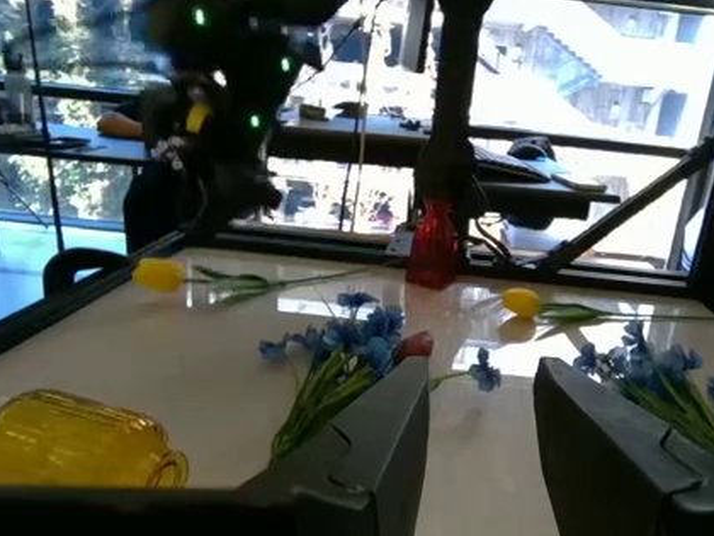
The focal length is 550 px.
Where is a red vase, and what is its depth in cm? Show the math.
Location: (436, 249)
Edges: (413, 239), (458, 249)
Apparent size = sqrt((458 - 413)^2 + (249 - 239)^2) = 46 px
Physical size: about 5.9 cm
Distance = focal length * physical size / apparent size = 550 * 5.9 / 46 = 70.5 cm
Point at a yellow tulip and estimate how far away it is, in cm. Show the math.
Location: (160, 271)
Edges: (133, 275), (184, 275)
Apparent size = 184 - 133 = 51 px
Physical size: about 5.1 cm
Distance = focal length * physical size / apparent size = 550 * 5.1 / 51 = 55.0 cm
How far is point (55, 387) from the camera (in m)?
0.41
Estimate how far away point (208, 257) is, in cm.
71.9
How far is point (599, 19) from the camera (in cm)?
322.0
